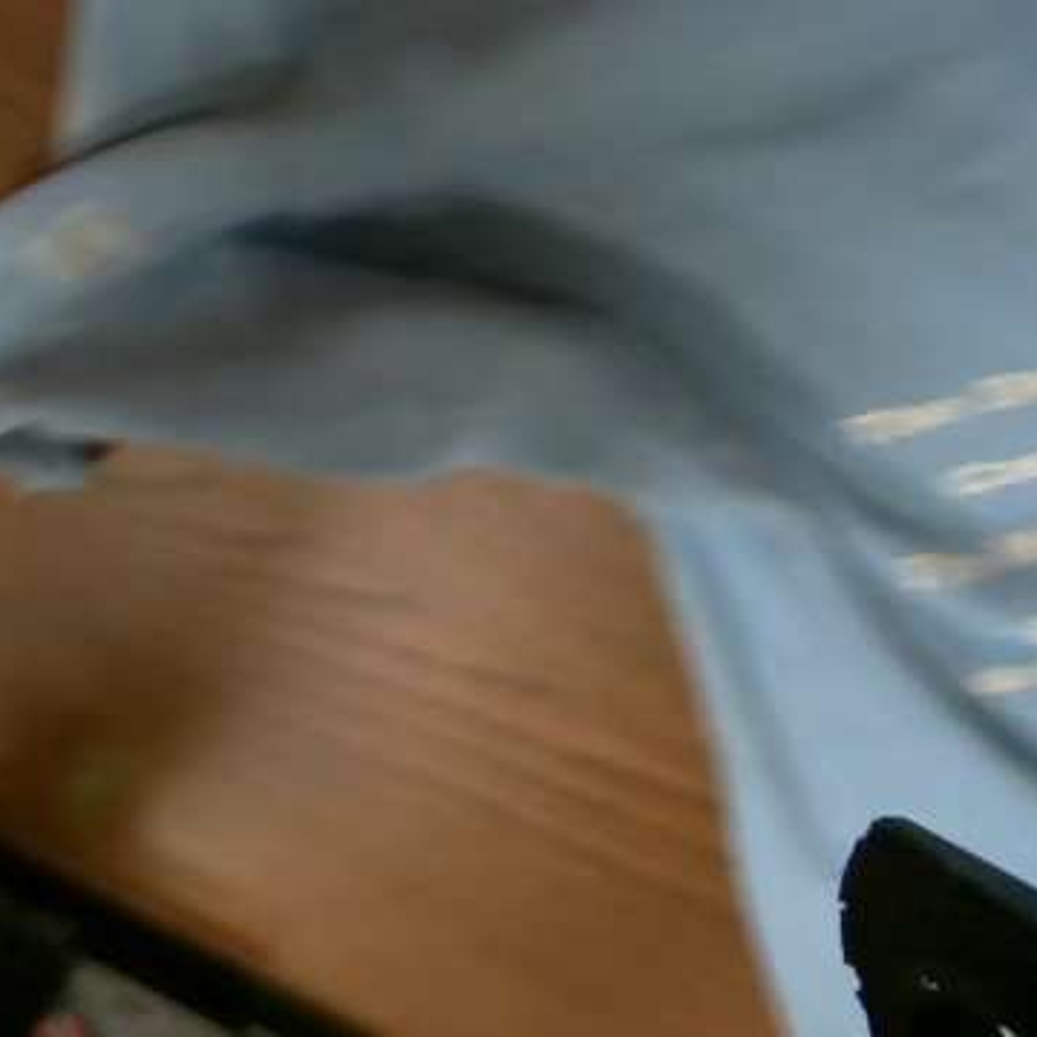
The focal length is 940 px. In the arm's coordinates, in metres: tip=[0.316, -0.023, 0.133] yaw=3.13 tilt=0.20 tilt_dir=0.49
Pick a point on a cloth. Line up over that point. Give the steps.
Cloth: pixel (831, 272)
Going straight down, the gripper lands at: (516, 350)
Error right in the picture ~ 0.063 m
Error up in the picture ~ 0.023 m
Picture right, in the arm's axes = (cos(yaw), sin(yaw)) = (cos(3.13), sin(3.13)) = (-1.000, 0.012)
Picture up, in the arm's axes = (-sin(yaw), cos(yaw)) = (-0.012, -1.000)
Move = error right * picture right + error up * picture up = 0.063 * (-1.000, 0.012) + 0.023 * (-0.012, -1.000) = (-0.063, -0.022) m
Goal = tip + move = (0.316, -0.023) + (-0.063, -0.022) = (0.253, -0.045) m
Distance to move = sqrt((-0.063)**2 + (-0.022)**2) = 0.067 m
Lined up already (within 0.02 m)? 0.067 >= 0.02, so no
